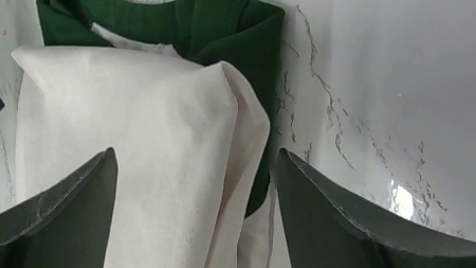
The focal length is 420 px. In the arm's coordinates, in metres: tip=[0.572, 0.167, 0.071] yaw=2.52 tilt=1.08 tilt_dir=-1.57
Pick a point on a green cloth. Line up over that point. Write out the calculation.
Green cloth: pixel (214, 23)
Going straight down, the gripper lands at: (242, 152)
Offset right in the image ≈ -0.029 m
Offset up in the image ≈ 0.054 m
Image right, in the arm's axes = (cos(yaw), sin(yaw)) = (cos(2.52), sin(2.52)) = (-0.813, 0.582)
Image up, in the arm's axes = (-sin(yaw), cos(yaw)) = (-0.582, -0.813)
Move = offset right · image right + offset up · image up = -0.029 · (-0.813, 0.582) + 0.054 · (-0.582, -0.813) = (-0.008, -0.061) m
New position = tip + move = (0.572, 0.167) + (-0.008, -0.061) = (0.564, 0.106) m
Distance to move = √((-0.008)² + (-0.061)²) = 0.062 m
Lined up already (within 0.02 m)? 0.062 ≥ 0.02, so no
